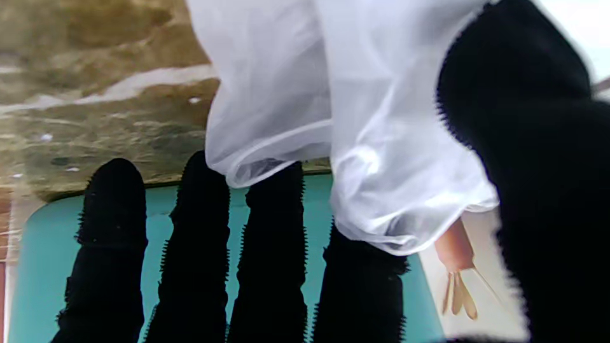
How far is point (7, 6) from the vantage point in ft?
0.199

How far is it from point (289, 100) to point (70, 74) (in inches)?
2.23

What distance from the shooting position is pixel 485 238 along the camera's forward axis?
701 millimetres

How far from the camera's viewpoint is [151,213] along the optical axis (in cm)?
17.0

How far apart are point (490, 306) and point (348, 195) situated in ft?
2.231

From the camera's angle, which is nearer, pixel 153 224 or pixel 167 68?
pixel 167 68

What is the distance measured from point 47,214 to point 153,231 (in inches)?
2.32

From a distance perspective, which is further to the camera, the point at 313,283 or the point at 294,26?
the point at 313,283

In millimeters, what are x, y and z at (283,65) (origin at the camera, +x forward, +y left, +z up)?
(83, 5, 25)

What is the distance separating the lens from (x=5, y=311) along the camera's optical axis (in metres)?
0.421

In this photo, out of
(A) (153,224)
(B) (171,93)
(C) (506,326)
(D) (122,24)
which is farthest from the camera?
(C) (506,326)

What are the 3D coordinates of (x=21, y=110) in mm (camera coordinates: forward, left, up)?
(93, 84, 18)

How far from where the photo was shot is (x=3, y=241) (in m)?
0.288

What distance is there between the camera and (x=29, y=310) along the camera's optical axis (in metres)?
0.154

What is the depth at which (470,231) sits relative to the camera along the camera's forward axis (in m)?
0.698

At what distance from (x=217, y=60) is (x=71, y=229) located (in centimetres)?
13.4

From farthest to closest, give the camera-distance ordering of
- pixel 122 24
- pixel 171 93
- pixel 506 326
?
1. pixel 506 326
2. pixel 171 93
3. pixel 122 24

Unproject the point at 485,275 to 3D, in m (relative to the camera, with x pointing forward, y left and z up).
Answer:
(0.675, -0.325, -0.190)

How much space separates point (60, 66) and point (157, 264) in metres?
0.110

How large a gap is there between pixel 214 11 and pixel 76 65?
0.040m

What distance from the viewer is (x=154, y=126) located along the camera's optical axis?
118 mm

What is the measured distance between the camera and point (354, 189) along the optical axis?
97 mm

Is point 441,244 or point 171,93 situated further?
point 441,244
